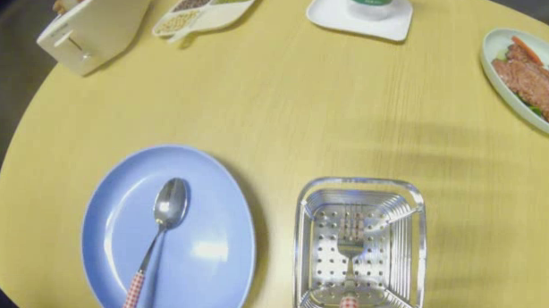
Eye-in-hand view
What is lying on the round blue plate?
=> A spoon is lying on the blue plate.
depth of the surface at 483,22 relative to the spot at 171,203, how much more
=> 6.3 centimeters
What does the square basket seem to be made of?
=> Shiny metal
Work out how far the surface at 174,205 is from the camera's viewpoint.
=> 28.1 centimeters
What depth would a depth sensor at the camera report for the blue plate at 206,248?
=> 26.3 centimeters
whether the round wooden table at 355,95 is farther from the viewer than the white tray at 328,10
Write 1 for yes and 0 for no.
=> 0
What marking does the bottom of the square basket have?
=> The bottom of the basket is dotted with rows of small holes.
